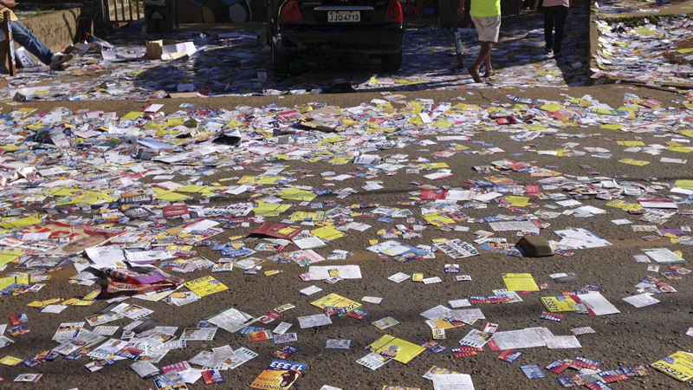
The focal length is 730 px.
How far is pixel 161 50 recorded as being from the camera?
12562 mm

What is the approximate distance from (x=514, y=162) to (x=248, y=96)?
12.7 feet

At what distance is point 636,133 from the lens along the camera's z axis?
297 inches

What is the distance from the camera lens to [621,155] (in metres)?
6.75

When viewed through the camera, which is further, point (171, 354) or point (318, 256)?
point (318, 256)

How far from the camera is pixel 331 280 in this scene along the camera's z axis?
4270mm

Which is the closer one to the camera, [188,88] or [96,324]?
[96,324]

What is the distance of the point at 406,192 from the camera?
5.84 meters

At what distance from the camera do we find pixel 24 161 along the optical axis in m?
7.07

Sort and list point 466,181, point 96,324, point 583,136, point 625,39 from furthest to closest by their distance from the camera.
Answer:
point 625,39, point 583,136, point 466,181, point 96,324

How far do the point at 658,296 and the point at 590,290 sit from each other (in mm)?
350

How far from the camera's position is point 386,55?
34.8ft

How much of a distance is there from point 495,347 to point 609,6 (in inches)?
499

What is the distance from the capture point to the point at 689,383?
312cm

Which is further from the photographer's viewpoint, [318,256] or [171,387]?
[318,256]

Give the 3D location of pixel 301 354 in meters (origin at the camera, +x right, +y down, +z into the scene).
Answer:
(-0.22, 0.75, 3.46)

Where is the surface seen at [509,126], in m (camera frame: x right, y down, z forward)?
(1.79, -0.76, 8.02)

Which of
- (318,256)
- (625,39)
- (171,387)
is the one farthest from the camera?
(625,39)

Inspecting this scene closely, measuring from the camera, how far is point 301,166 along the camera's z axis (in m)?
6.66

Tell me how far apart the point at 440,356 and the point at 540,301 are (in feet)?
2.70

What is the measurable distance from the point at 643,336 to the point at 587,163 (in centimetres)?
322

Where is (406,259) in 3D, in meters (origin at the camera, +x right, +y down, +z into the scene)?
(0.37, 0.40, 4.54)

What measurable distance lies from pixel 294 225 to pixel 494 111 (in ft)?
13.6
